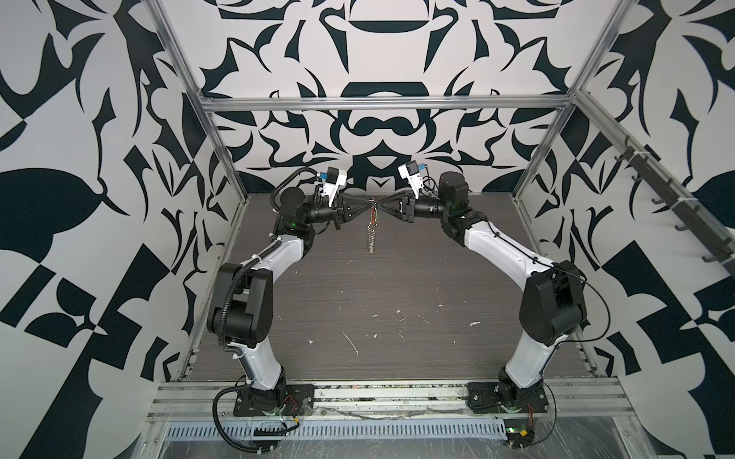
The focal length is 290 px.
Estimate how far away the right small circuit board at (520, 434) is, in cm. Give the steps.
Edge pixels: (505, 434), (534, 434)
Real size ~ 7.0 cm
Apparent size = 534 - 505 = 29 px
Distance = focal length * real size / apparent size = 290 * 7.0 / 29 = 70.0 cm
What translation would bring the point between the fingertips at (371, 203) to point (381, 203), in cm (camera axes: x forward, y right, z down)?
-0.5, 2.6, 0.0
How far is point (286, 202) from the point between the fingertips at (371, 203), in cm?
21.7
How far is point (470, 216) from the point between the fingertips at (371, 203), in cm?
24.7
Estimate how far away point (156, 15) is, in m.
0.755
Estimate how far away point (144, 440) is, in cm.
70.8
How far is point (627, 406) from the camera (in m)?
0.755
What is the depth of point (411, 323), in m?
0.895
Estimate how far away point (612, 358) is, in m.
0.803
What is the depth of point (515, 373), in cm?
64.3
